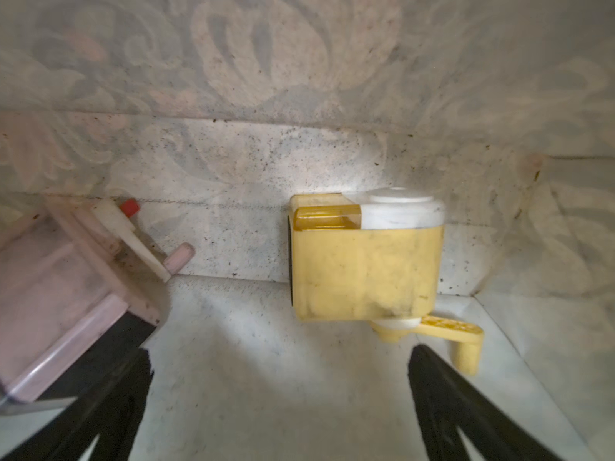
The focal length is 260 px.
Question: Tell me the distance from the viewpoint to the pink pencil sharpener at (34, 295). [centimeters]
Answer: 10.2 cm

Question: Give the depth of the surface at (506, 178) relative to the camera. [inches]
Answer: 6.9 in

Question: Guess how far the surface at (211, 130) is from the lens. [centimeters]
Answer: 14.8 cm

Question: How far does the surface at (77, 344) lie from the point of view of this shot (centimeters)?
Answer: 10.0 cm

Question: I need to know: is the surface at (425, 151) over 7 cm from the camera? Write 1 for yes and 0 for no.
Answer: 1

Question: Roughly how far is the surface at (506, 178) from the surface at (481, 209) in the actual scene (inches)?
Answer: 0.8 in

